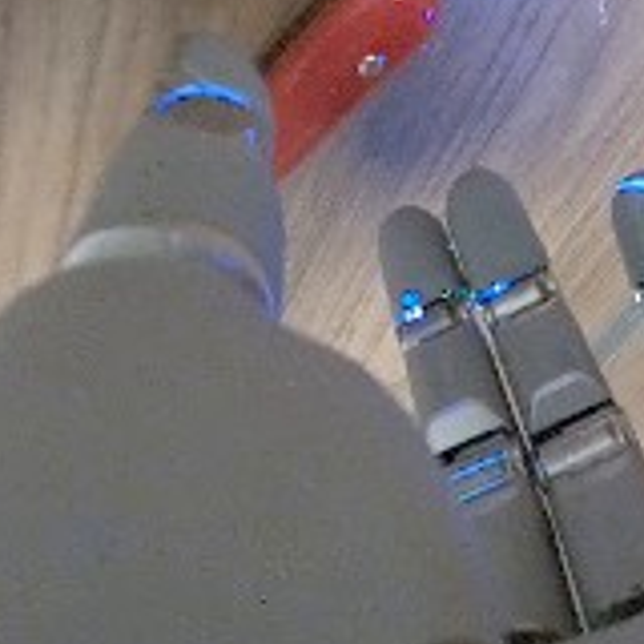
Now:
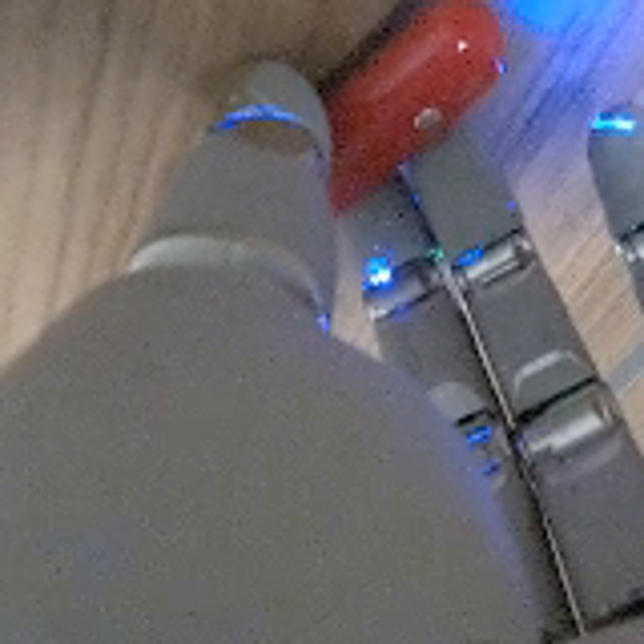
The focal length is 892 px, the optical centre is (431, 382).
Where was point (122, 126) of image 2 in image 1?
[123, 83]
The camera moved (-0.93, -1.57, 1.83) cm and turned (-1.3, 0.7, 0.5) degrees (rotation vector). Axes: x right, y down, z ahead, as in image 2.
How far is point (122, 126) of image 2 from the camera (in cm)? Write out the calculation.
Same point in image 1: (123, 83)
Lens distortion: small, but non-square pixels can throw off triangulation
Depth ~ 13.9 cm
